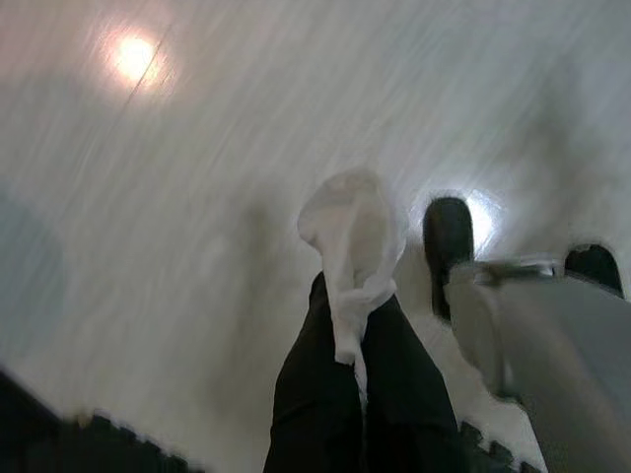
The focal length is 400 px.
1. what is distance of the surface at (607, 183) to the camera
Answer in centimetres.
Roughly 57.4 centimetres
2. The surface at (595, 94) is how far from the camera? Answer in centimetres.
Roughly 56.8 centimetres
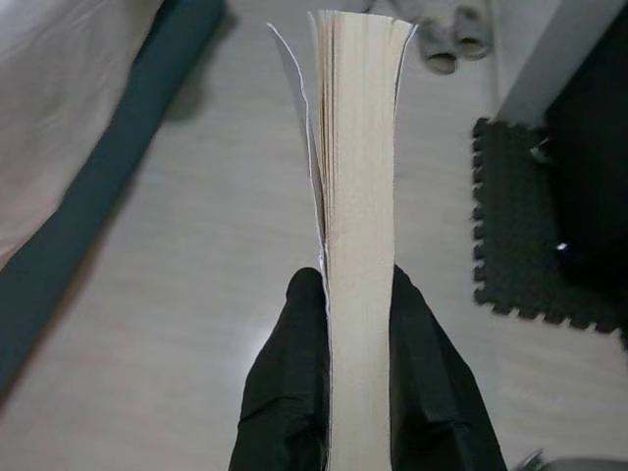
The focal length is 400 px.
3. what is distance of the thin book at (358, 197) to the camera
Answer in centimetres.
Roughly 9.0 centimetres
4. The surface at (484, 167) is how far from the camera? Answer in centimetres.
Roughly 109.8 centimetres
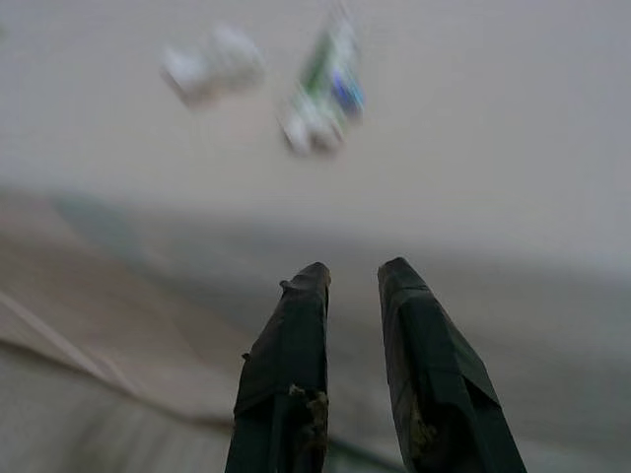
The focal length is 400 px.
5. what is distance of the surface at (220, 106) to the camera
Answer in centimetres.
Roughly 29.9 centimetres
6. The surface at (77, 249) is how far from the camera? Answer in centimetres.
Roughly 26.3 centimetres
